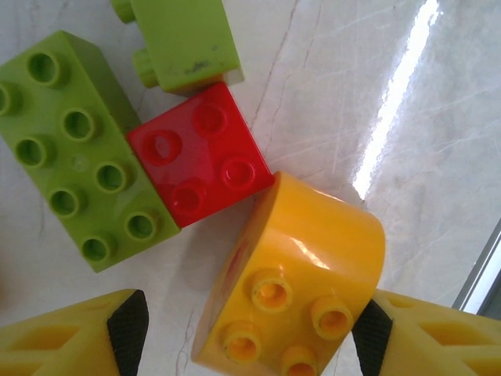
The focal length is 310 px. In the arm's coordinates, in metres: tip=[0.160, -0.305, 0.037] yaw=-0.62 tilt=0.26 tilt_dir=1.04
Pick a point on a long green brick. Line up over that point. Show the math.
Long green brick: at (74, 149)
Going straight down, the gripper lands at: (248, 305)
Error right in the picture ≈ -0.048 m
Error up in the picture ≈ 0.047 m
Picture right, in the arm's axes = (cos(yaw), sin(yaw)) = (cos(-0.62), sin(-0.62)) = (0.814, -0.581)
Picture up, in the arm's axes = (-sin(yaw), cos(yaw)) = (0.581, 0.814)
Move = error right · picture right + error up · picture up = -0.048 · (0.814, -0.581) + 0.047 · (0.581, 0.814) = (-0.012, 0.066) m
New position = tip + move = (0.160, -0.305) + (-0.012, 0.066) = (0.148, -0.239) m
Distance to move = √((-0.012)² + 0.066²) = 0.067 m
Already lined up (within 0.02 m)? 0.067 ≥ 0.02, so no
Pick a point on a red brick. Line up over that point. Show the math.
Red brick: at (200, 153)
Going straight down, the gripper lands at: (248, 305)
Error right in the picture ≈ -0.013 m
Error up in the picture ≈ 0.045 m
Picture right, in the arm's axes = (cos(yaw), sin(yaw)) = (cos(-0.62), sin(-0.62)) = (0.814, -0.581)
Picture up, in the arm's axes = (-sin(yaw), cos(yaw)) = (0.581, 0.814)
Move = error right · picture right + error up · picture up = -0.013 · (0.814, -0.581) + 0.045 · (0.581, 0.814) = (0.016, 0.044) m
New position = tip + move = (0.160, -0.305) + (0.016, 0.044) = (0.176, -0.261) m
Distance to move = √(0.016² + 0.044²) = 0.047 m
Already lined up (within 0.02 m)? 0.047 ≥ 0.02, so no
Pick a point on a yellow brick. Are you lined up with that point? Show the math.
Yellow brick: at (290, 282)
Going straight down, the gripper lands at: (248, 305)
Error right in the picture ≈ 0.011 m
Error up in the picture ≈ 0.016 m
Picture right, in the arm's axes = (cos(yaw), sin(yaw)) = (cos(-0.62), sin(-0.62)) = (0.814, -0.581)
Picture up, in the arm's axes = (-sin(yaw), cos(yaw)) = (0.581, 0.814)
Move = error right · picture right + error up · picture up = 0.011 · (0.814, -0.581) + 0.016 · (0.581, 0.814) = (0.018, 0.007) m
New position = tip + move = (0.160, -0.305) + (0.018, 0.007) = (0.178, -0.298) m
Distance to move = √(0.018² + 0.007²) = 0.019 m
Lined up (within 0.02 m)? 0.019 < 0.02, so yes
